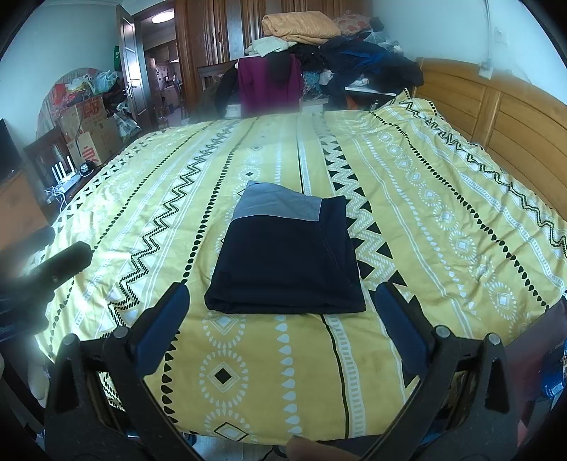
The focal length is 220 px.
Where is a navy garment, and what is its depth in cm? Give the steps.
Pixel: (276, 265)
Edge pixels: (214, 271), (354, 253)
Apparent size = sqrt((354 - 214)^2 + (271 - 253)^2) = 141 px
Real size: about 25.8 cm
Depth = focal length * real size / apparent size = 220 * 25.8 / 141 = 40.3 cm
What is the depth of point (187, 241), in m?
0.47
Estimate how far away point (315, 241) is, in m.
0.40
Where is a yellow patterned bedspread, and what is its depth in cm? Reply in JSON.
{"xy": [439, 223], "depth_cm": 45.0}
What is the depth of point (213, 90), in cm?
160.0
